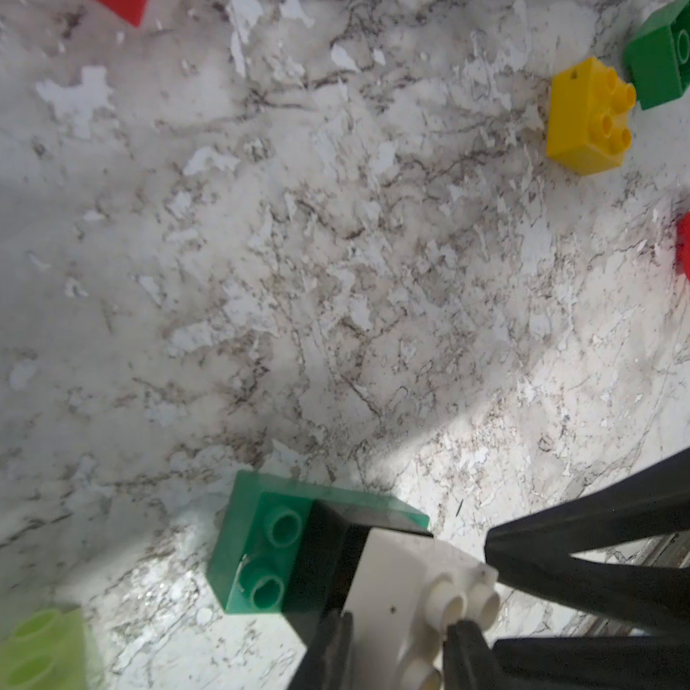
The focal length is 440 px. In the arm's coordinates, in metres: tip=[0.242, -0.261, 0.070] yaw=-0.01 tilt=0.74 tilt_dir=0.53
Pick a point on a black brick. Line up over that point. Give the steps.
Black brick: pixel (325, 545)
Where the gripper would land: (394, 636)
Gap right in the image ≈ -0.002 m
Gap up in the image ≈ 0.010 m
Image right, in the arm's axes = (cos(yaw), sin(yaw)) = (cos(-0.01), sin(-0.01)) = (1.000, -0.010)
Image up, in the arm's axes = (-sin(yaw), cos(yaw)) = (0.010, 1.000)
Move = gap right × image right + gap up × image up = -0.002 × (1.000, -0.010) + 0.010 × (0.010, 1.000) = (-0.002, 0.010) m
Goal = tip + move = (0.242, -0.261) + (-0.002, 0.010) = (0.240, -0.251) m
Distance to move = √((-0.002)² + 0.010²) = 0.010 m
Lined up before moving (within 0.02 m)? 0.010 < 0.02, so yes
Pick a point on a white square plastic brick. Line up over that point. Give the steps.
White square plastic brick: pixel (399, 572)
Where the gripper would land: (394, 636)
Gap right in the image ≈ 0.002 m
Gap up in the image ≈ 0.013 m
Image right, in the arm's axes = (cos(yaw), sin(yaw)) = (cos(-0.01), sin(-0.01)) = (1.000, -0.010)
Image up, in the arm's axes = (-sin(yaw), cos(yaw)) = (0.010, 1.000)
Move = gap right × image right + gap up × image up = 0.002 × (1.000, -0.010) + 0.013 × (0.010, 1.000) = (0.002, 0.013) m
Goal = tip + move = (0.242, -0.261) + (0.002, 0.013) = (0.244, -0.248) m
Distance to move = √(0.002² + 0.013²) = 0.013 m
Lined up before moving (within 0.02 m)? 0.013 < 0.02, so yes
